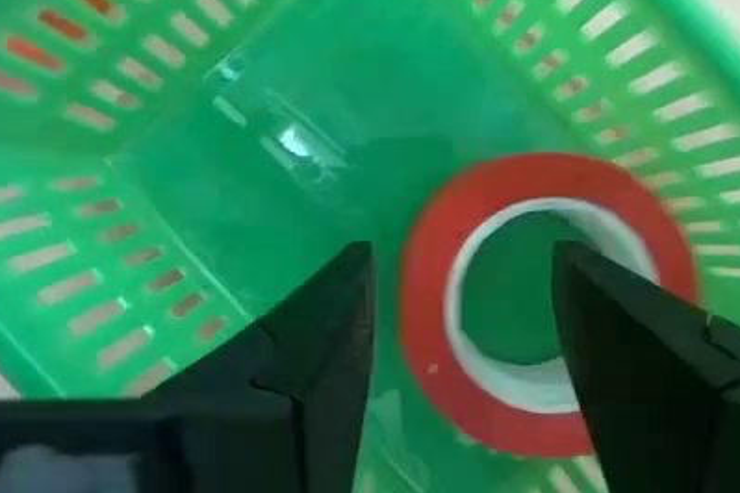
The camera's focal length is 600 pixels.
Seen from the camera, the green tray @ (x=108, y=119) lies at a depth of 13 centimetres.
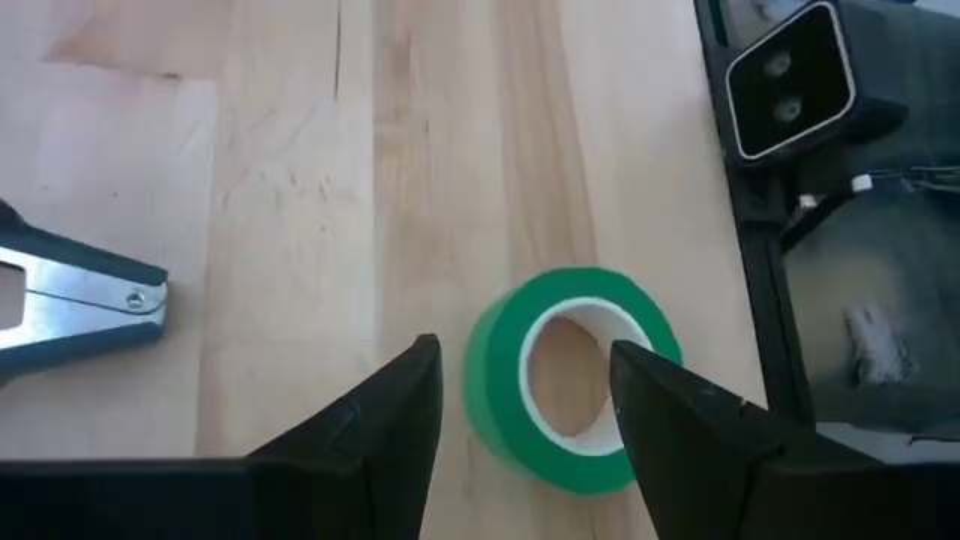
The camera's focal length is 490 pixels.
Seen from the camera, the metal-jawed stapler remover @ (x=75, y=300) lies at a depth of 14 centimetres.
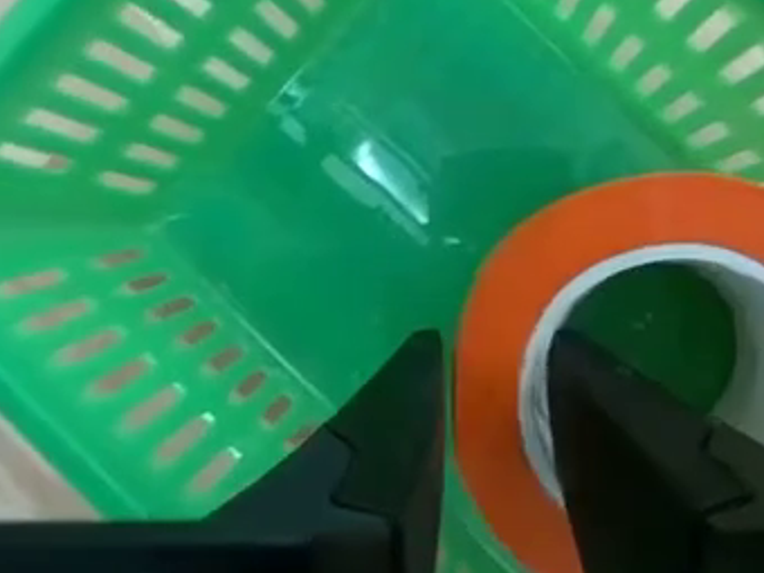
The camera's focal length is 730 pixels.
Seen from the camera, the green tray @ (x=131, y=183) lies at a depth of 15 centimetres.
